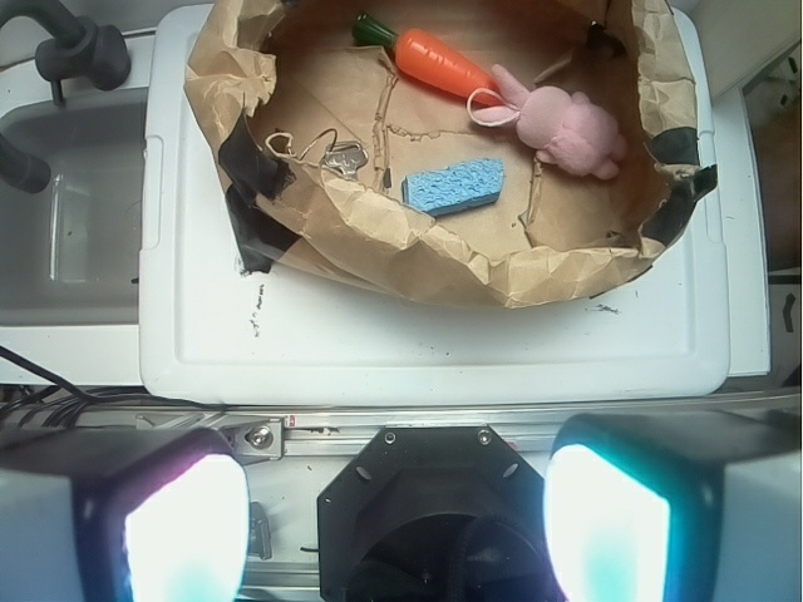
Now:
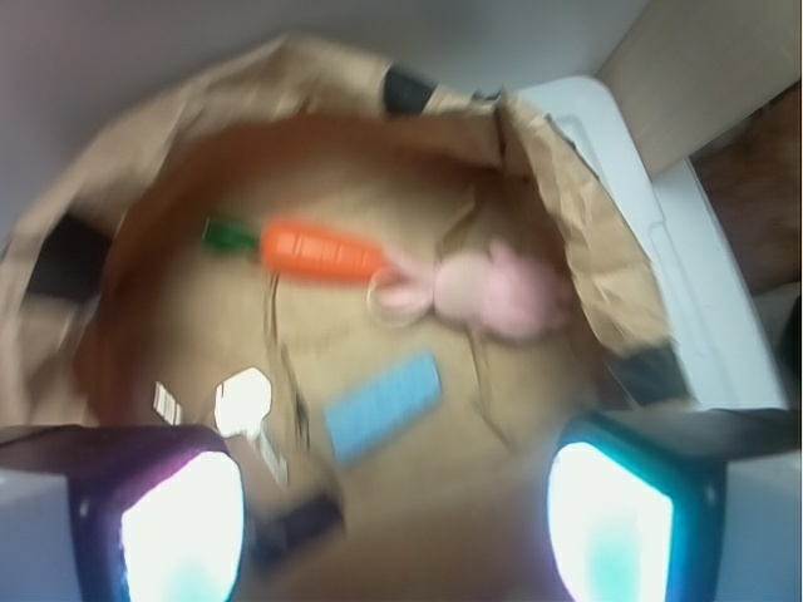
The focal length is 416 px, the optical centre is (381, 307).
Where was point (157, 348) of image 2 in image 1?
[289, 98]
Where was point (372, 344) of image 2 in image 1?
[456, 147]
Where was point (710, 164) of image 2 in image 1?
[757, 117]
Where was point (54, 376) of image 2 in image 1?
[257, 33]
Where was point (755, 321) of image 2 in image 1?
[760, 245]
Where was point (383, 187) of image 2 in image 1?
[501, 34]
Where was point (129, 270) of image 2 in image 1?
[288, 32]
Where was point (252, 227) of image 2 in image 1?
[391, 33]
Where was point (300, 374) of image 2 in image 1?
[394, 151]
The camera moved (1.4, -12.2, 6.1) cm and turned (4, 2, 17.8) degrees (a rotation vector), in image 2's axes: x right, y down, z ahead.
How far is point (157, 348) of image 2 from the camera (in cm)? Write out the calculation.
Match in image 1: (289, 98)
Lens distortion: small
Corrected for the turn = (289, 98) rotated by (-4, -2, -17.8) degrees = (223, 170)
Shift in y = 170 - 348 = -178 px
Pixels from centre = 170 - 307 = -137 px
Depth = (focal length · move down - pixels from centre · move ahead) / shift = (416 · (-12.2) - (-137) · 6.1) / (-178) = (-5075.2 - (-835.7)) / (-178) = -4239.5 / (-178) = 23.8 cm
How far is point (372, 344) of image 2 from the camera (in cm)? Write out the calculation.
Match in image 1: (456, 147)
Lens distortion: small
Corrected for the turn = (456, 147) rotated by (-4, -2, -17.8) degrees = (393, 167)
Shift in y = 167 - 344 = -177 px
Pixels from centre = 167 - 307 = -140 px
Depth = (focal length · move down - pixels from centre · move ahead) / shift = (416 · (-12.2) - (-140) · 6.1) / (-177) = (-5075.2 - (-854)) / (-177) = -4221.2 / (-177) = 23.8 cm
